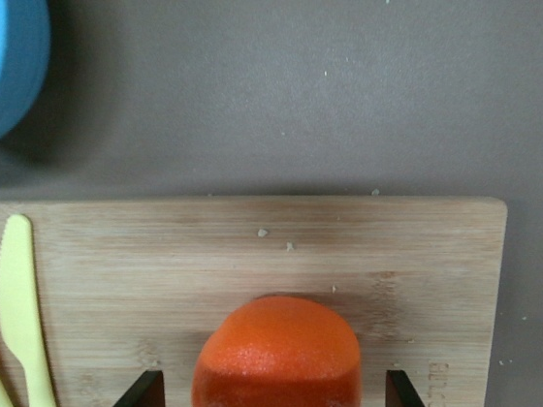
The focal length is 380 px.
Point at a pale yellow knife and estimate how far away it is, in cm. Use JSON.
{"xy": [26, 320], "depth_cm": 19.1}
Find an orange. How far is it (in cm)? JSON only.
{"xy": [277, 380], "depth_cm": 14.2}
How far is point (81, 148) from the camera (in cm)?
18.7
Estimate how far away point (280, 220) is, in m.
0.178
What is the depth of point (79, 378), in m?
0.201
